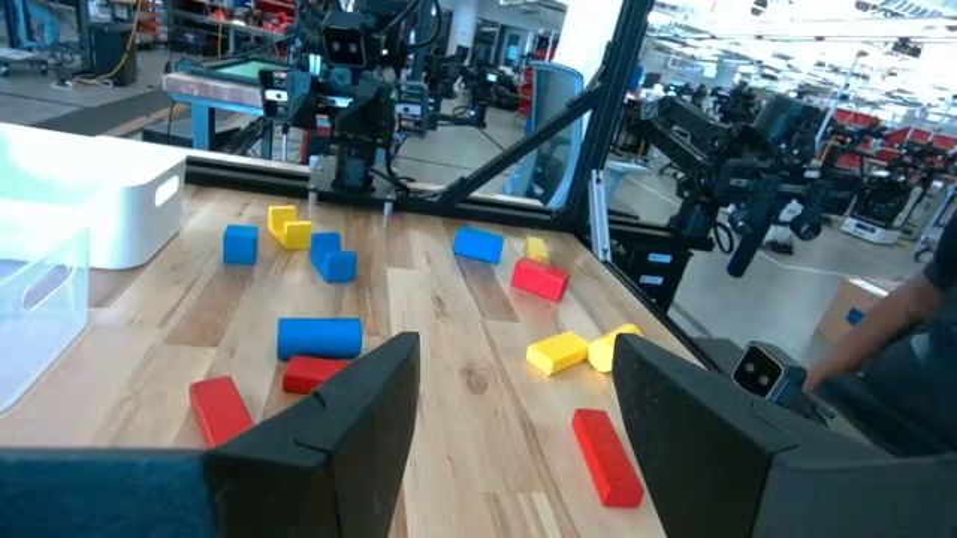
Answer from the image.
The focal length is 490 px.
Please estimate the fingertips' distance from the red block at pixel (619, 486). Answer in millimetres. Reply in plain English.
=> Roughly 240 millimeters.
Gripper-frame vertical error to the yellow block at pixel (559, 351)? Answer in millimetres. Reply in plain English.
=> Move the gripper 160 millimeters down.
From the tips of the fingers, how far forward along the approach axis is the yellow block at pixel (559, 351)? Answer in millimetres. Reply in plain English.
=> 290 millimeters forward.
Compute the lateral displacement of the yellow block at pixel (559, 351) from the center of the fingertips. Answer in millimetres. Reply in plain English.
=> 59 millimeters right, more or less.
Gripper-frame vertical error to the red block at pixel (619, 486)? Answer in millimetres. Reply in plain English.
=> Move the gripper 176 millimeters down.
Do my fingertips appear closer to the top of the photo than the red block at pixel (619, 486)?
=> Yes.
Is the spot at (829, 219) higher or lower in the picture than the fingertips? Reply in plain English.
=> The spot at (829, 219) is higher in the picture.
